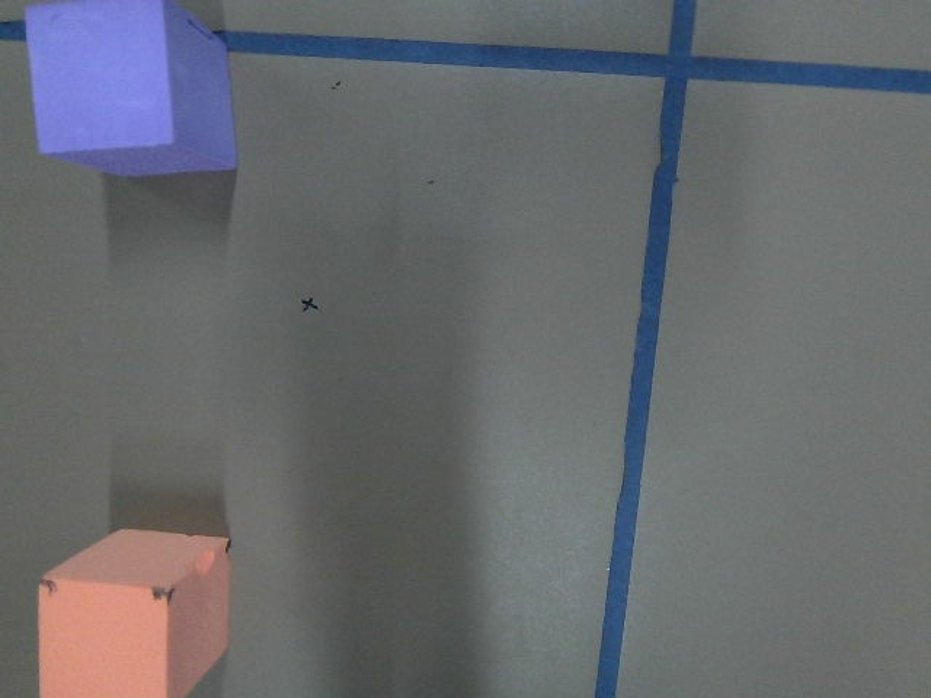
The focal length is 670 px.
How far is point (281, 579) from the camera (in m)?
0.347
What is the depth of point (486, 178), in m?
0.320
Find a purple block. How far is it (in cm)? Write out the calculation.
Location: (131, 73)
Edges: (33, 93), (228, 79)
Span in the image = sqrt((228 - 33)**2 + (93 - 79)**2) = 196 px
Real span ~ 8.1 cm
Depth = focal length * real span / span in the image = 670 * 8.1 / 196 = 27.7 cm
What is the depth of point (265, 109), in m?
0.326
